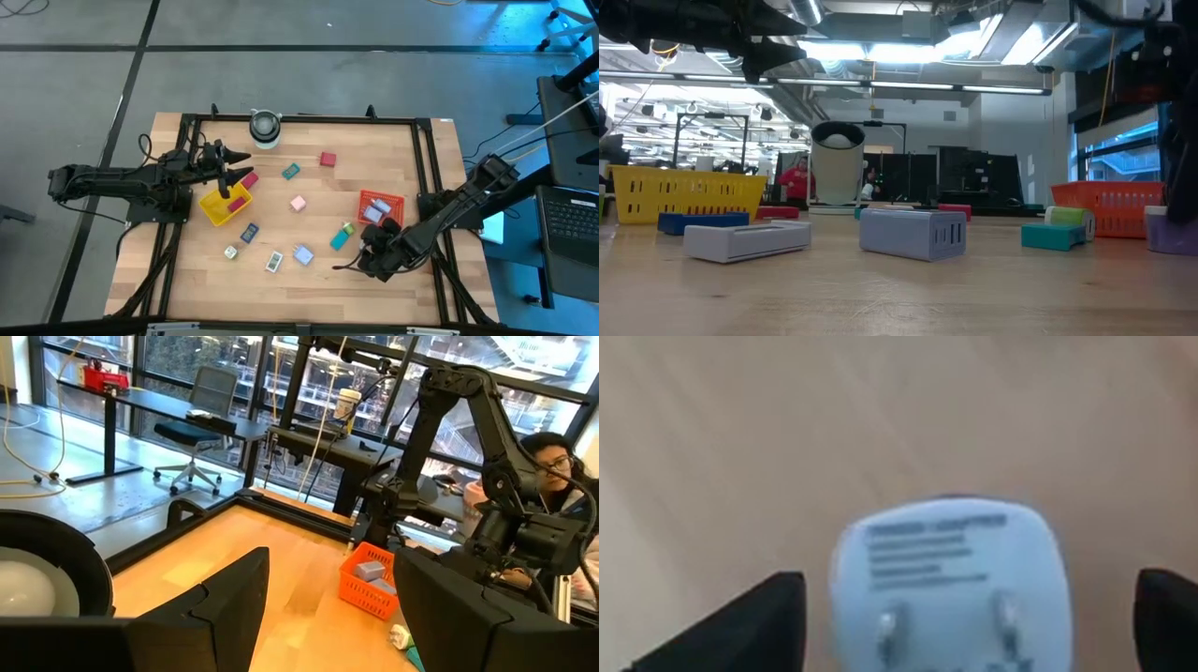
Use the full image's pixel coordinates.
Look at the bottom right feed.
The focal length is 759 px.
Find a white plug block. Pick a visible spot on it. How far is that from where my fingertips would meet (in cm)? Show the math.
Where the fingertips would meet: at (982, 605), depth ≈ 10.9 cm
White plug block: at (950, 622), depth ≈ 9.5 cm
Ahead = object depth - fingertip depth = 9.5 - 10.9 = -1.4 cm
Right of the fingertips ≈ -0.5 cm
Down from the fingertips ≈ 0.0 cm
Straight-line distance = √(ahead² + right² + down²) = √((-1.4)² + (-0.5)² + 0.0²) = 1.5 cm
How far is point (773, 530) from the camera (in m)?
0.132
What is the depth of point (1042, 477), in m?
0.129
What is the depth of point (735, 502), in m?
0.133
